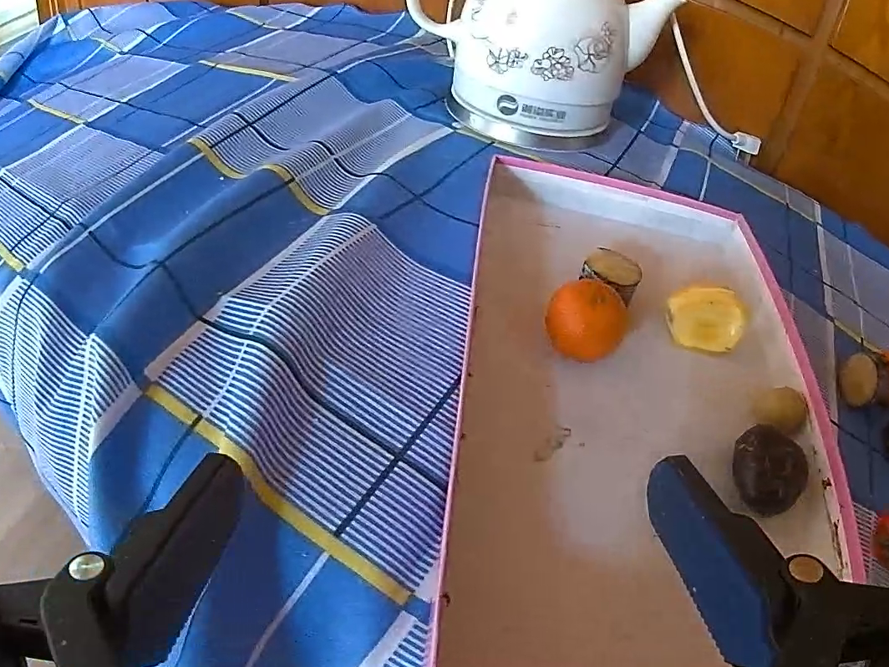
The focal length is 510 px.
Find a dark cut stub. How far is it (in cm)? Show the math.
Position in the image: (612, 273)
Endpoints: (588, 256), (637, 284)
Apparent span = √((637 - 588)² + (284 - 256)²) = 56 px
Physical span ≈ 3.1 cm
Depth = focal length · physical span / apparent span = 510 · 3.1 / 56 = 28.2 cm
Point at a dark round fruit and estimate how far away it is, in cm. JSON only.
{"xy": [769, 468], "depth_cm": 18.8}
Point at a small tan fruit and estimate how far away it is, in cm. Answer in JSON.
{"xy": [779, 409], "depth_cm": 22.5}
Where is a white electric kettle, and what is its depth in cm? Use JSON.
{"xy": [537, 42], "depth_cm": 35.2}
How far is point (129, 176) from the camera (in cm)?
33.3
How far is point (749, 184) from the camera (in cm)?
43.8
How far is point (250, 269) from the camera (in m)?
0.274
